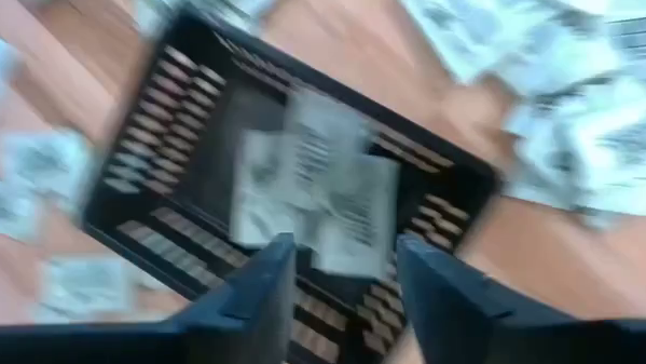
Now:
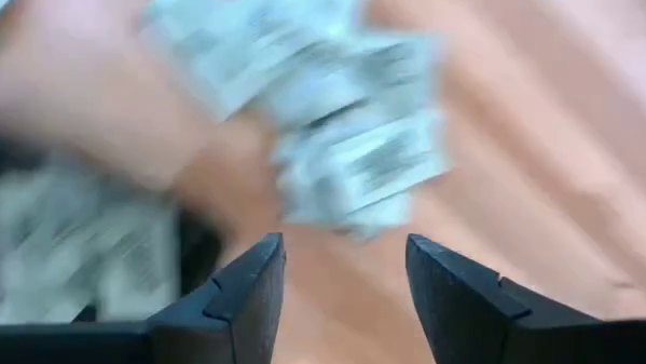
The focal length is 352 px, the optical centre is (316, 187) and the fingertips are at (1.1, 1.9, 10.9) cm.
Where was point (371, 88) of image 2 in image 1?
[625, 58]
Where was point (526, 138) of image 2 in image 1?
out of view
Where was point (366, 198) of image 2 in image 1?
[612, 178]
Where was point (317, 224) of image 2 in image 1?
[545, 201]
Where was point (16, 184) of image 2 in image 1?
[266, 133]
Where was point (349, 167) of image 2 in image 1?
[596, 143]
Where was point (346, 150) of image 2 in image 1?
[591, 124]
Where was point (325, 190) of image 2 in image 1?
[563, 167]
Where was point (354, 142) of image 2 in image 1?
[600, 115]
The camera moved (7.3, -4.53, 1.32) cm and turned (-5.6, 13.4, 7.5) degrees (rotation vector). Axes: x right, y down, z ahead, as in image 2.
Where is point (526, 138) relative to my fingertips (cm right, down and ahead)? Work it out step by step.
Same point in image 1: out of view, so can't triangulate
Depth ≈ 19.9 cm
Right of the camera = (x - centre x) · depth / focal length = (526 - 316) · 19.9 / 352 = 11.9 cm
Down from the camera = (y - centre y) · depth / focal length = (138 - 187) · 19.9 / 352 = -2.8 cm
From the fingertips = (right, down, depth) - fingertips = (11.9, -2.8, 19.9) - (1.1, 1.9, 10.9) = (10.8, -4.7, 9.0) cm
Between the fingers? no
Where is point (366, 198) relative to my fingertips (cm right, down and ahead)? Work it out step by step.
Same point in image 1: (612, 178)
Lens distortion: small
Without the rotation = (612, 178) rotated by (5.6, -13.4, -7.5) degrees = (490, 118)
Shift in x = 490 - 366 = 124 px
Pixels from centre = 490 - 316 = 174 px
Depth = (focal length · move right - pixels from centre · move ahead) / shift = (352 · 7.3 - 174 · 1.32) / 124 = (2569.6 - 229.68) / 124 = 2339.92 / 124 = 18.9 cm
Right of the camera = (x - centre x) · depth / focal length = (366 - 316) · 18.9 / 352 = 2.7 cm
Down from the camera = (y - centre y) · depth / focal length = (198 - 187) · 18.9 / 352 = 0.6 cm
From the fingertips = (right, down, depth) - fingertips = (2.7, 0.6, 18.9) - (1.1, 1.9, 10.9) = (1.6, -1.3, 8.0) cm
Between the fingers? no
